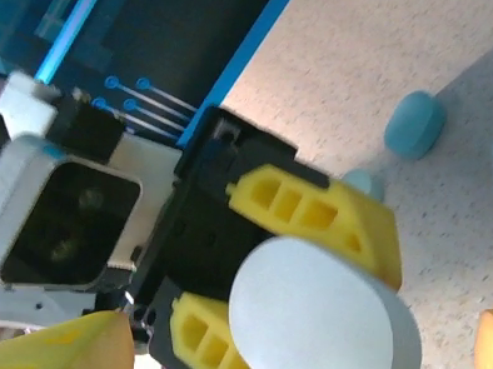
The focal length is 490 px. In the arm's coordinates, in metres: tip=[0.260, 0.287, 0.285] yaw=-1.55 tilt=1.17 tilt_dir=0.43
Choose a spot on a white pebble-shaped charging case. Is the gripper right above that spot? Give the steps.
White pebble-shaped charging case: at (319, 330)
Spot straight below the gripper: (411, 358)
Offset right in the picture ≈ -0.023 m
Offset up in the picture ≈ 0.008 m
Picture right, in the arm's axes = (cos(yaw), sin(yaw)) = (cos(-1.55), sin(-1.55)) = (0.021, -1.000)
Picture up, in the arm's axes = (-sin(yaw), cos(yaw)) = (1.000, 0.021)
Move = offset right × picture right + offset up × picture up = -0.023 × (0.021, -1.000) + 0.008 × (1.000, 0.021) = (0.008, 0.023) m
New position = tip + move = (0.260, 0.287) + (0.008, 0.023) = (0.268, 0.310) m
Length of the move = √(0.008² + 0.023²) = 0.024 m
Lined up (within 0.02 m)? 0.024 ≥ 0.02, so no
